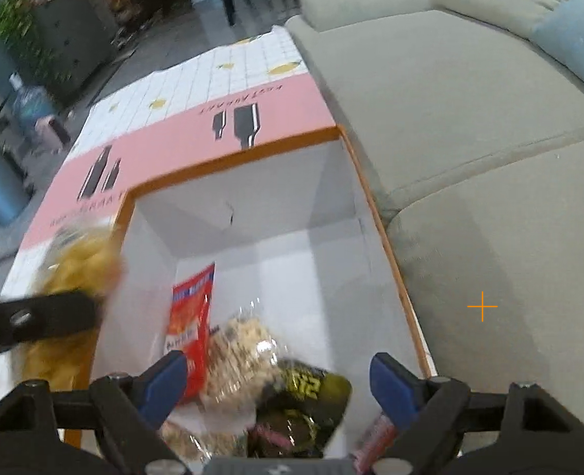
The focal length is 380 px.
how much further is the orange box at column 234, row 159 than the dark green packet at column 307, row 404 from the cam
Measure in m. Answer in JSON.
{"value_m": 0.081}
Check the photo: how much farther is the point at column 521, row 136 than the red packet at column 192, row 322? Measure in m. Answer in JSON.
{"value_m": 0.094}
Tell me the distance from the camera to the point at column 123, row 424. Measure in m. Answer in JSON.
{"value_m": 0.065}
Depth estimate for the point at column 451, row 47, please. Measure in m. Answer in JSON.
{"value_m": 0.636}
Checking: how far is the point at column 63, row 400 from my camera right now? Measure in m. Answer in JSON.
{"value_m": 0.076}
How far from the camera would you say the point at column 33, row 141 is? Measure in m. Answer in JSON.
{"value_m": 2.299}
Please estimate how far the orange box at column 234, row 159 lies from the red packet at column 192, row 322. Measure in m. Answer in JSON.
{"value_m": 0.149}
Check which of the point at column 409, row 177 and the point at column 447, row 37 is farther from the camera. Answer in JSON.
{"value": "point at column 447, row 37"}
